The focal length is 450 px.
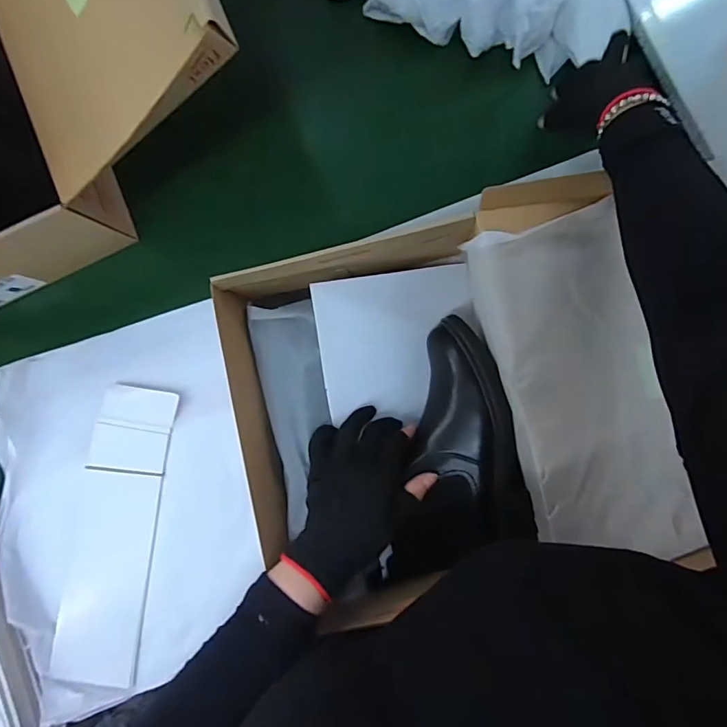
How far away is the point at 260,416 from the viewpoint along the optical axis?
1.491ft

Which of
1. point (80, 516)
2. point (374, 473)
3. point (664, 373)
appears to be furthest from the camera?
point (80, 516)

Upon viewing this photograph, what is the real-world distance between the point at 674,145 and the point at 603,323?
0.482ft

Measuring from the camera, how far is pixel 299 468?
44.4 cm

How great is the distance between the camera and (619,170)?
0.379 meters

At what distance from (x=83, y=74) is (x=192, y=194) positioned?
0.801 ft

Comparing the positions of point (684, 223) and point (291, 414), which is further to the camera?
point (291, 414)

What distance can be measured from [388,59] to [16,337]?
657 millimetres

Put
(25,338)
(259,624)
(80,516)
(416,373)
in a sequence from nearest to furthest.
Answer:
(259,624), (416,373), (80,516), (25,338)

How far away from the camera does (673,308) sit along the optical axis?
0.331 metres

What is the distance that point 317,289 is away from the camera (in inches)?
17.39

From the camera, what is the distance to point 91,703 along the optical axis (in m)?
0.548

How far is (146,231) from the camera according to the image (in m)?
0.675

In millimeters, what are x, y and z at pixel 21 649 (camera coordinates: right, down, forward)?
(-405, 338, 549)

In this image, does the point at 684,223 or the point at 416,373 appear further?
the point at 416,373

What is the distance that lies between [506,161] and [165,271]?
0.527 metres

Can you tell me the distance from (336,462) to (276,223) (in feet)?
1.473

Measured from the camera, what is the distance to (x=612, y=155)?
387mm

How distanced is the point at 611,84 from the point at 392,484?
487 mm

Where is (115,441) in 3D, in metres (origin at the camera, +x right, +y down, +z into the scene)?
(-0.307, 0.097, 0.570)

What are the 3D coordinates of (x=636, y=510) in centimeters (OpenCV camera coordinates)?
(23.5, 12.7, 39.1)

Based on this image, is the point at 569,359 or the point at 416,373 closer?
the point at 569,359

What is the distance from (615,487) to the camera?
15.45 inches
